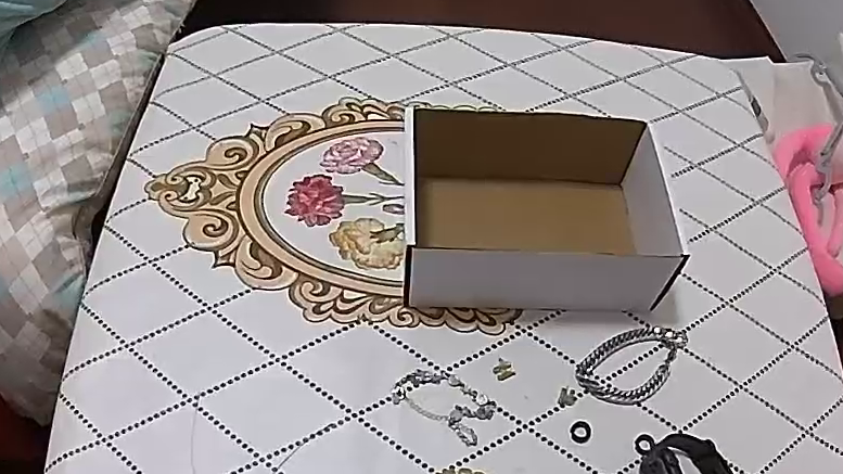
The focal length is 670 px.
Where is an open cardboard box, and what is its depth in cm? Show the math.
Pixel: (537, 216)
Opposite edges: (413, 208), (674, 215)
Apparent size = √((674 − 413)² + (215 − 208)²) = 261 px
Physical size ≈ 18.7 cm
Depth = focal length × physical size / apparent size = 670 × 18.7 / 261 = 48.0 cm
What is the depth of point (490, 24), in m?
1.304
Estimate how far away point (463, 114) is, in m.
0.448
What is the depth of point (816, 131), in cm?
84.8
